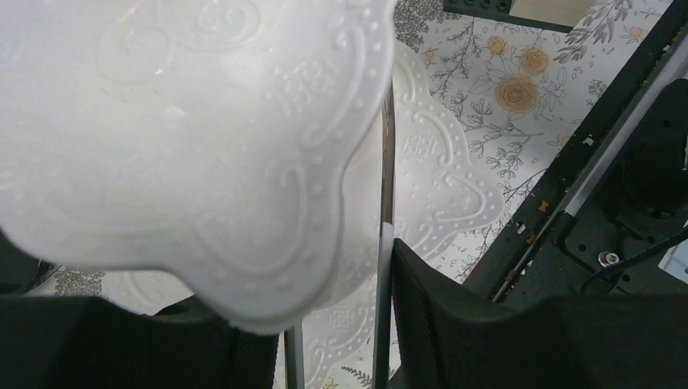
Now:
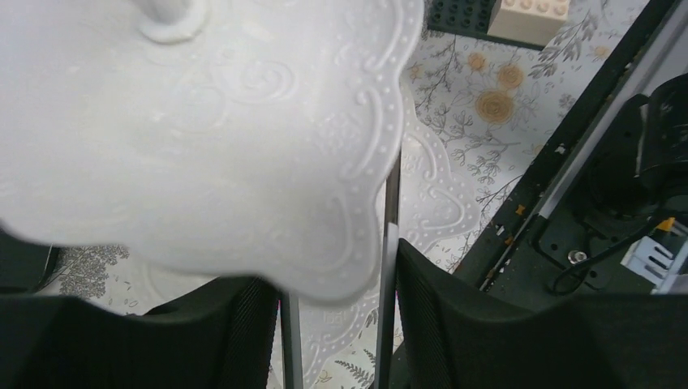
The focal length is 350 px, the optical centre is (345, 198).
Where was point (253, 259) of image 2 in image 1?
moved
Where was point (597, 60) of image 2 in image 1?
[632, 42]
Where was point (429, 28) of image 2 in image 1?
[445, 10]
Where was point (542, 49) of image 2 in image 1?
[570, 30]
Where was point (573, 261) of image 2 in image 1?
[603, 263]
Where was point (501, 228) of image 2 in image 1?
[522, 226]
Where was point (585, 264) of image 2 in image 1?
[617, 267]
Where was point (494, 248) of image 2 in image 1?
[515, 247]
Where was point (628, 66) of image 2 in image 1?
[666, 48]
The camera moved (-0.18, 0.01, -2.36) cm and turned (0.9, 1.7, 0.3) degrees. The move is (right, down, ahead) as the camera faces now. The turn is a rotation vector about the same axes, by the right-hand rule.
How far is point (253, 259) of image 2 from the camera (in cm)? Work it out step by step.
Same point in image 1: it moved, so can't triangulate
Depth ≈ 7.9 cm
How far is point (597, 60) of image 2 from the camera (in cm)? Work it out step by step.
Same point in image 1: (632, 42)
Lens distortion: small
With the camera's turn undone = (632, 42) rotated by (-0.9, -1.7, -0.3) degrees = (612, 51)
Parallax in x = 612 - 597 = 15 px
Pixels from centre = 612 - 345 = 267 px
Depth = (focal length · move right - pixels from centre · move ahead) / parallax = (350 · (-0.18) - 267 · (-2.36)) / 15 = (-63 - (-630.12)) / 15 = 567.12 / 15 = 37.8 cm
